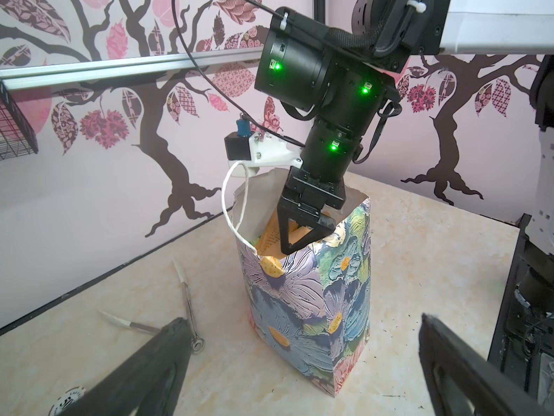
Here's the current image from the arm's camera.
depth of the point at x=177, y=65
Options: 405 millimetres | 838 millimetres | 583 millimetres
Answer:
583 millimetres
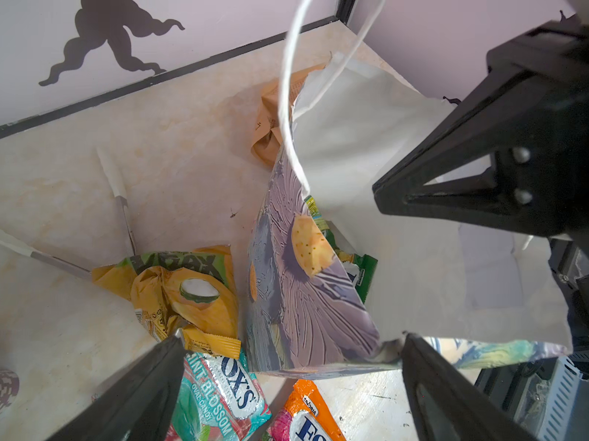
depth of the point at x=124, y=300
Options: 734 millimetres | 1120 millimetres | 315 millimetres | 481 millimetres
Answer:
315 millimetres
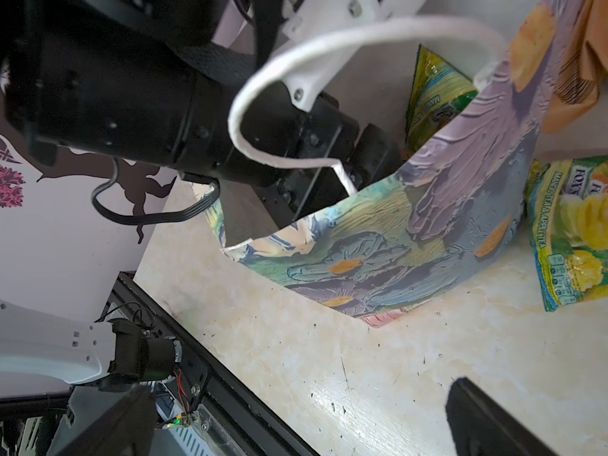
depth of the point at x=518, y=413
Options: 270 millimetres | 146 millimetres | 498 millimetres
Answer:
270 millimetres
